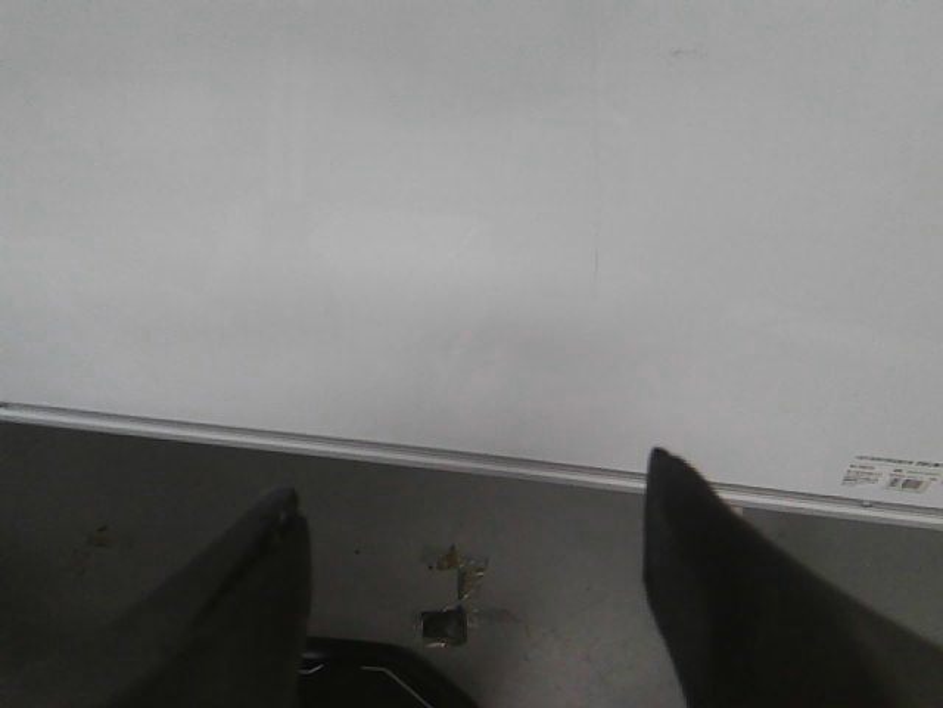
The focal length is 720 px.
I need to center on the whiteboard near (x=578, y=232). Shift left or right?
That's right.
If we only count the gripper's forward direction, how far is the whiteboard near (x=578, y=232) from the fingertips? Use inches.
9 in along the approach axis.
